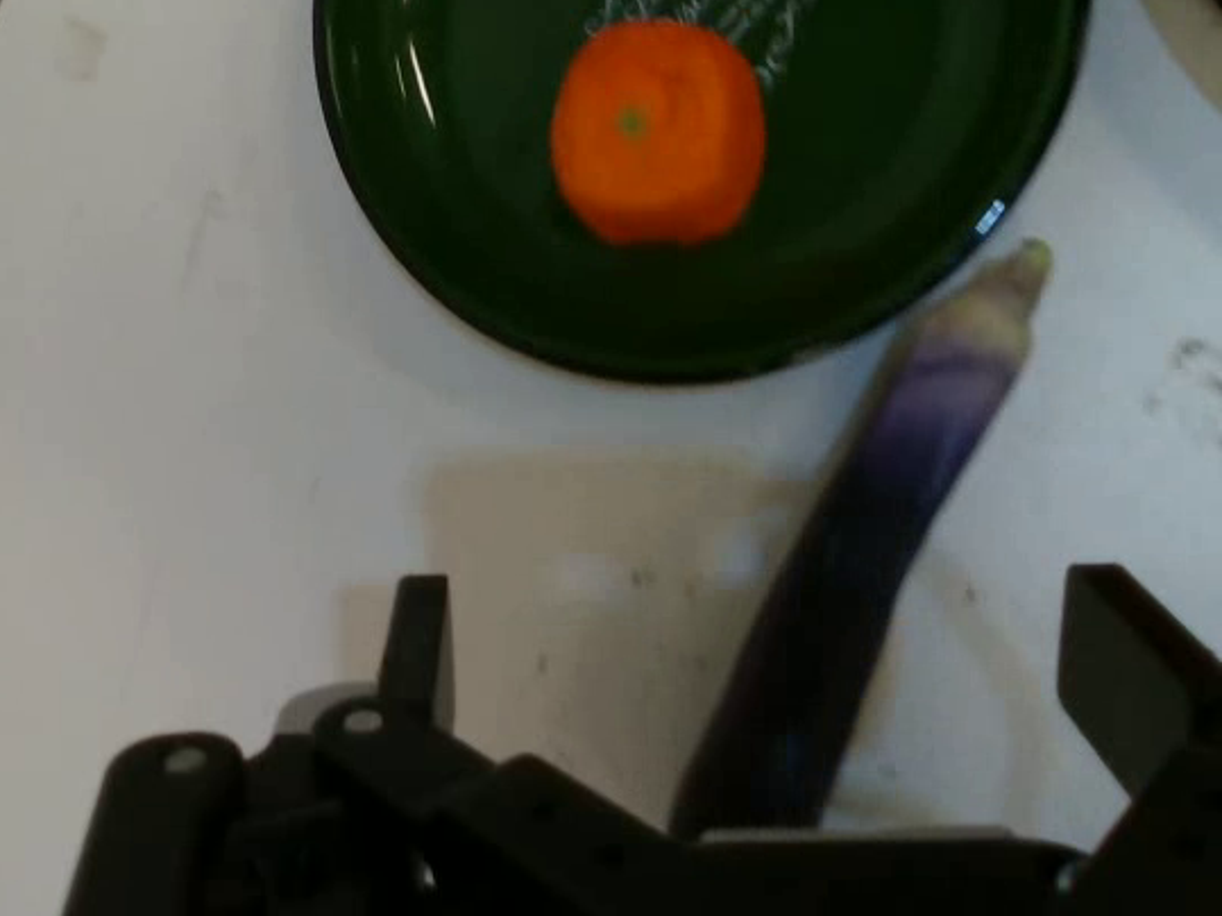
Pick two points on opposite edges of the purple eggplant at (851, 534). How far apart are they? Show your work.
Real size ≈ 3.0 cm
Endpoints: (810, 516), (913, 562)
Apparent size = √((913 - 810)² + (562 - 516)²) = 113 px
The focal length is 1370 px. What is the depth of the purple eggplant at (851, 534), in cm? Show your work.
Distance = focal length × real size / apparent size = 1370 × 3.0 / 113 = 36.4 cm
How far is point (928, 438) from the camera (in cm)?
37.5
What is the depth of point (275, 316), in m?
0.461
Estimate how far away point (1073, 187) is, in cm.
39.7
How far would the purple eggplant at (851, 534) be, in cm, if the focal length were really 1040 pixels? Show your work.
Distance = focal length × real size / apparent size = 1040 × 3.0 / 113 = 27.6 cm
